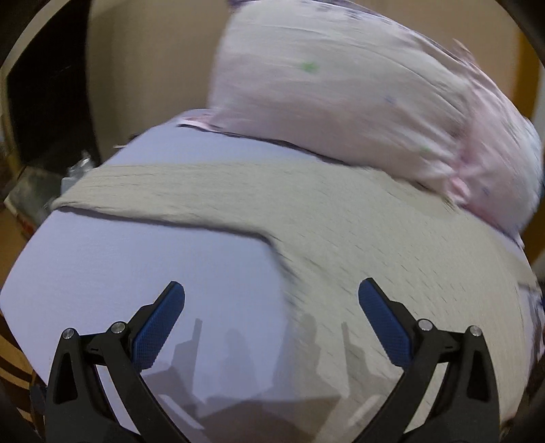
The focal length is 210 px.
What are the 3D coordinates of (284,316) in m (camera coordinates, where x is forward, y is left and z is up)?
(0.142, -0.009, -0.067)

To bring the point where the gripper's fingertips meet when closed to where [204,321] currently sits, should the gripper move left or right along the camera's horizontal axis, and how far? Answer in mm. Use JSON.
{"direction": "left", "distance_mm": 47}

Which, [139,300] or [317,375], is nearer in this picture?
[317,375]

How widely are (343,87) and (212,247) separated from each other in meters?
0.283

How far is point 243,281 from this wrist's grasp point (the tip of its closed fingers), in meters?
0.035

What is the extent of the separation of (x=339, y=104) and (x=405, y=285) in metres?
0.256

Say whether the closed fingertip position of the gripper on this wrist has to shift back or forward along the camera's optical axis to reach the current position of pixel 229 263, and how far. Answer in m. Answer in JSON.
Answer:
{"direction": "forward", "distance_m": 0.036}

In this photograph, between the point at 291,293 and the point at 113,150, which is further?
the point at 113,150

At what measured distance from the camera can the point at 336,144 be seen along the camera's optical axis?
0.998 feet

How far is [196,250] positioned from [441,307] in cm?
24.8

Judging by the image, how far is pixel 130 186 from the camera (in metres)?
0.209

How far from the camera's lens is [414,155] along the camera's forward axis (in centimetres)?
29.0

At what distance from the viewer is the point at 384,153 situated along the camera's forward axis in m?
0.297

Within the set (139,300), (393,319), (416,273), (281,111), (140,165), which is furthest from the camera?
(281,111)

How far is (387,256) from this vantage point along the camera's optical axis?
190 mm

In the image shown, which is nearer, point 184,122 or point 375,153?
point 375,153

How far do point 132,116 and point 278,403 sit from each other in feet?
2.631

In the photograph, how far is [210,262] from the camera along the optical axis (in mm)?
164

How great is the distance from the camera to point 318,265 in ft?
0.569

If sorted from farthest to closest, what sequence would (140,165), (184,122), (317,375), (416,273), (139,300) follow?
1. (184,122)
2. (140,165)
3. (416,273)
4. (139,300)
5. (317,375)

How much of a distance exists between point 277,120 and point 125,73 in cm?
57.0

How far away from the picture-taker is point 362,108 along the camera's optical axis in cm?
26.2

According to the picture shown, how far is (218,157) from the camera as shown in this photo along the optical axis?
0.279m

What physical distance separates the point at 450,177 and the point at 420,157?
0.327 ft

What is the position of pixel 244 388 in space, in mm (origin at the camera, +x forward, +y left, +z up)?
(101, 17, -102)

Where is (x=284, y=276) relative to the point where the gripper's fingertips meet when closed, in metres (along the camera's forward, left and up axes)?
(0.035, -0.010, -0.008)

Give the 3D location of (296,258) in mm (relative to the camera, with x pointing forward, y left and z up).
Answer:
(178, -21, -29)
